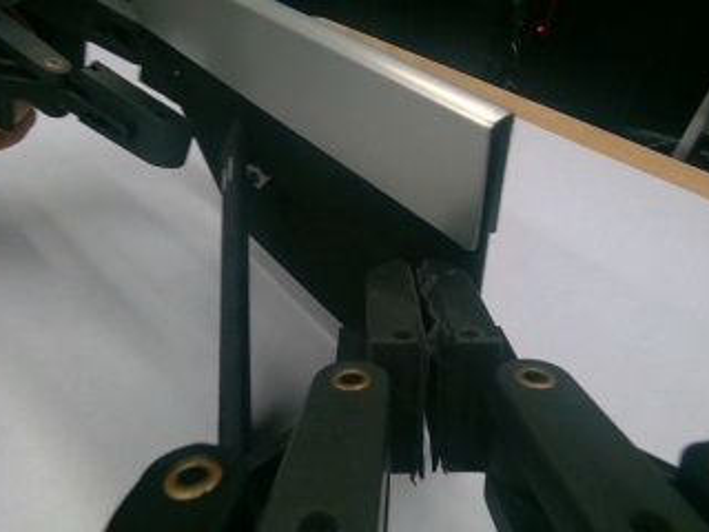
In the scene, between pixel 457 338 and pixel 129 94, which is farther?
pixel 129 94

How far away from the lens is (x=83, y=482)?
177 mm

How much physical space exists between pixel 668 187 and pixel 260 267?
0.310 m

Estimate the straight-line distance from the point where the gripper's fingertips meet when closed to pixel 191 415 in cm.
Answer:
13.0

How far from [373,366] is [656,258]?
0.960 feet

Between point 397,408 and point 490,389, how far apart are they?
0.049 feet

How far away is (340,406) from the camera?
64 millimetres

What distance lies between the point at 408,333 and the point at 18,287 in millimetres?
242

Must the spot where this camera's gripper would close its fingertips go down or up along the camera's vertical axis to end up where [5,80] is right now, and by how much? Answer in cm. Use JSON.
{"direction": "up", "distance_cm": 6.9}

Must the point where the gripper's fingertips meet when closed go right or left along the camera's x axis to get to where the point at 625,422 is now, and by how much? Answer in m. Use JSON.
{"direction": "right", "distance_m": 0.108}

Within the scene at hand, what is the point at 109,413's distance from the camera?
7.77 inches

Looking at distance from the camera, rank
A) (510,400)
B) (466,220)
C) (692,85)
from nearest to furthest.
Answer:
(510,400)
(466,220)
(692,85)

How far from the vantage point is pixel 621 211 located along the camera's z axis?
32.9 centimetres

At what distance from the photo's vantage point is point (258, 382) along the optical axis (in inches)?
8.38

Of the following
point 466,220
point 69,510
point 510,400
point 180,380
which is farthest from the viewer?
point 180,380

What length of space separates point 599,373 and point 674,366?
0.139 ft

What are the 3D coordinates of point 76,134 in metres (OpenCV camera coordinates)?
(-0.199, -0.094, 0.350)

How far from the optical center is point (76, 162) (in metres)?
0.325

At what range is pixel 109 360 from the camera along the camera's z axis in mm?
216

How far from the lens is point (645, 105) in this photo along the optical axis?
1491 millimetres

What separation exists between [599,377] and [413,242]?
170 millimetres

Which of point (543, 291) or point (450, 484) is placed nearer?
point (450, 484)

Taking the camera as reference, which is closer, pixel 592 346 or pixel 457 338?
pixel 457 338

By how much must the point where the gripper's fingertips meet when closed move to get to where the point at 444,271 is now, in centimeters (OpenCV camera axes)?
(0.5, -0.5, -1.6)

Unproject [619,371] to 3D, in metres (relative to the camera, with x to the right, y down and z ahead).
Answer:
(0.129, 0.051, 0.229)

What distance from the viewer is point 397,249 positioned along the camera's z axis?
11.4cm

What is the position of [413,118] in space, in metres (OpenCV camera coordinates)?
(0.010, -0.026, 0.083)
